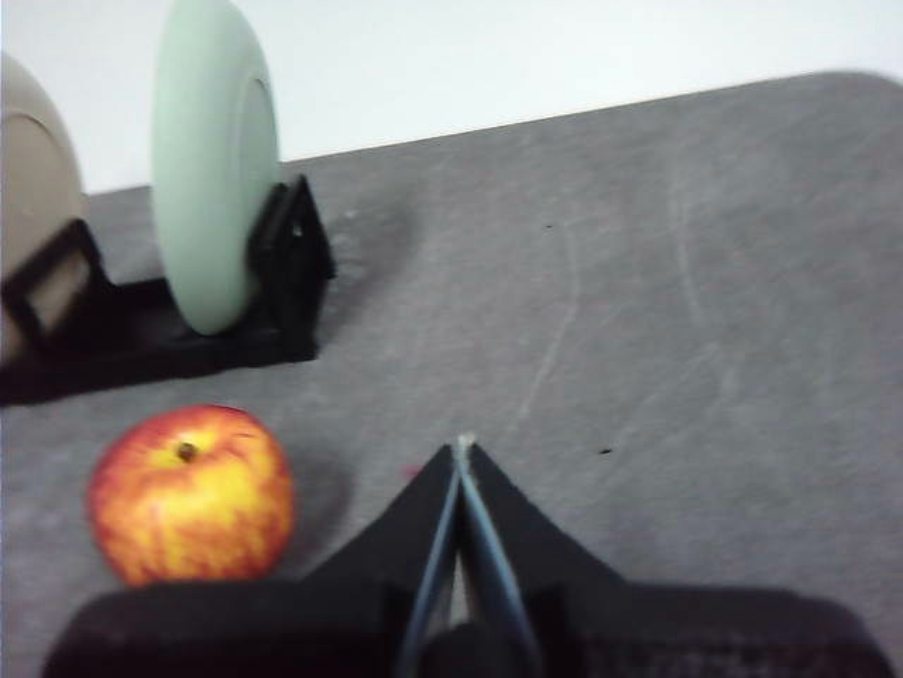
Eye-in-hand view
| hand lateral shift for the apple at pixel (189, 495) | 95 mm left |
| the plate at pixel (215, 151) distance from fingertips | 246 mm |
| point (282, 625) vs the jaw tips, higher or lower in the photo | lower |
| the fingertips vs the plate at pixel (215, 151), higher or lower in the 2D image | lower |
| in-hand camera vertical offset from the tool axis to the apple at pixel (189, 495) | 60 mm down |
